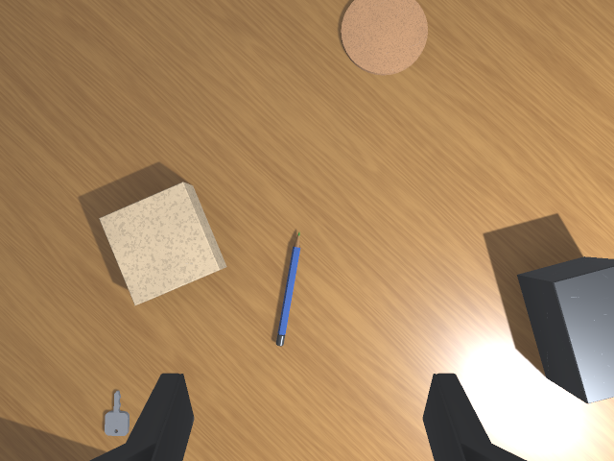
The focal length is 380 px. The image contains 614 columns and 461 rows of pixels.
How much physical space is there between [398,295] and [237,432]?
0.730ft

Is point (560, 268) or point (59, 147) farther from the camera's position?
point (59, 147)

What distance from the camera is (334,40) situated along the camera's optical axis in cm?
40.3

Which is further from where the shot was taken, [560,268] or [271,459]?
[271,459]

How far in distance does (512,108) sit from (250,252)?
31.2cm

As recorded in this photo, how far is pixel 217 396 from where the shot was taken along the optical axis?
1.321 ft

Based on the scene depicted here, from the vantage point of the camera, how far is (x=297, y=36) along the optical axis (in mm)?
404

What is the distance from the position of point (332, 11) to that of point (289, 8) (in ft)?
0.151

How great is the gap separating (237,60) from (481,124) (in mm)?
265

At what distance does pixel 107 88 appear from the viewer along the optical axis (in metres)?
0.410

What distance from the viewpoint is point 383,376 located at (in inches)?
15.66

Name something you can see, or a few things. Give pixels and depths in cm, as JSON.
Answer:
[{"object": "box", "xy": [162, 242], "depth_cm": 37.4}, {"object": "key", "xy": [117, 420], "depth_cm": 40.2}, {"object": "coaster", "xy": [384, 35], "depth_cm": 39.7}, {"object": "pencil", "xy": [289, 292], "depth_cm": 39.4}]

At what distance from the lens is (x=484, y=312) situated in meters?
0.395

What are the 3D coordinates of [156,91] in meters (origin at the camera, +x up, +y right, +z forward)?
(0.148, -0.161, 0.408)

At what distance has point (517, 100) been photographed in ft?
1.302

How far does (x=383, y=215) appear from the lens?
400mm

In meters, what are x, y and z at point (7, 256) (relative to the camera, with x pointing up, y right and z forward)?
(-0.028, -0.323, 0.411)
